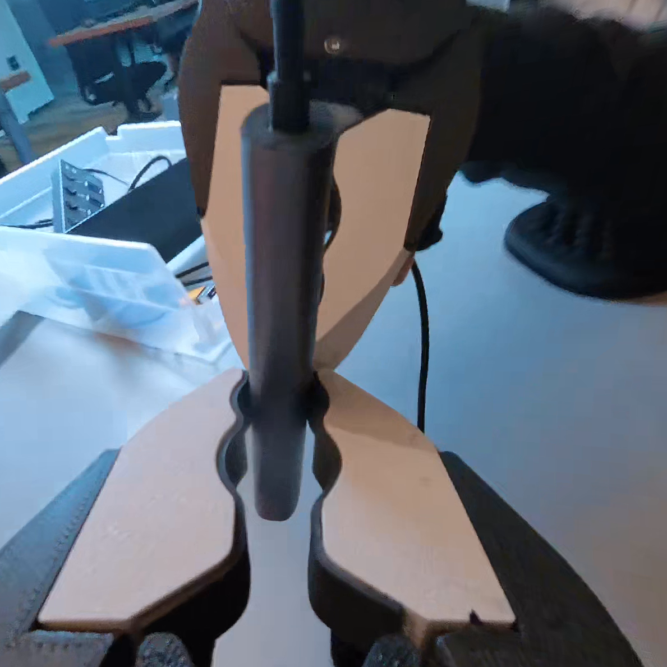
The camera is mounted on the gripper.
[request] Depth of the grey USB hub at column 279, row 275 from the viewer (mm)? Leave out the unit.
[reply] 87
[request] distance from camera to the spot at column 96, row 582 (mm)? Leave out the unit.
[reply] 59
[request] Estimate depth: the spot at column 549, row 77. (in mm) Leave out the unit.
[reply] 296
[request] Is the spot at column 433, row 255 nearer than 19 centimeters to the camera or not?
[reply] No.
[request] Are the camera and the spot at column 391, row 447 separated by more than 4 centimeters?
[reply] Yes.
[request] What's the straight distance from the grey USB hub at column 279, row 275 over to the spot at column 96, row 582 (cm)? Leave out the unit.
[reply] 6.0
